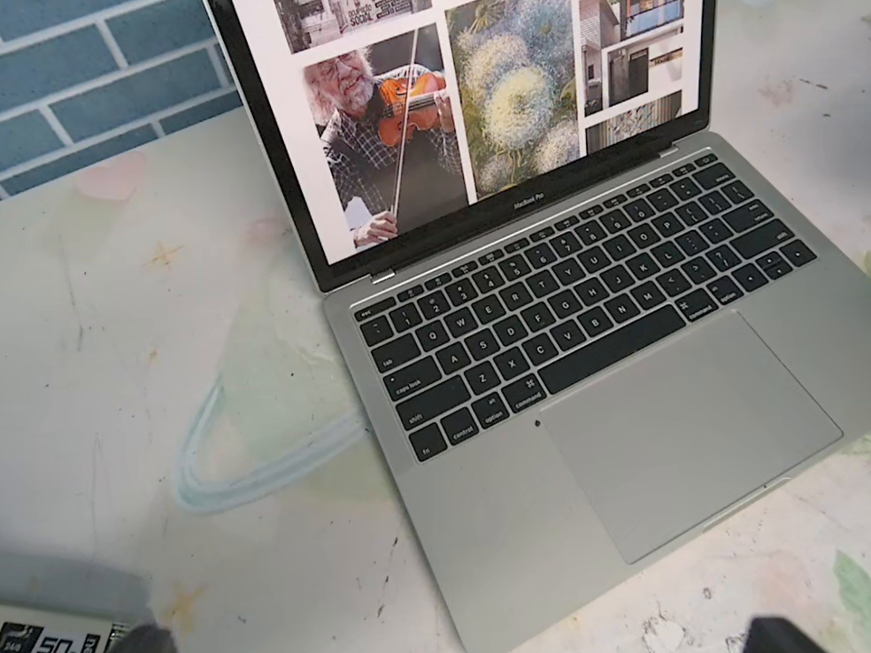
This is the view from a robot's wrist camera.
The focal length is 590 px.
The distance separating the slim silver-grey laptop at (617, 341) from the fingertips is 27 cm.
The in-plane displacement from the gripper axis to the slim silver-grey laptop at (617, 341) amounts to 9 cm right and 9 cm down.
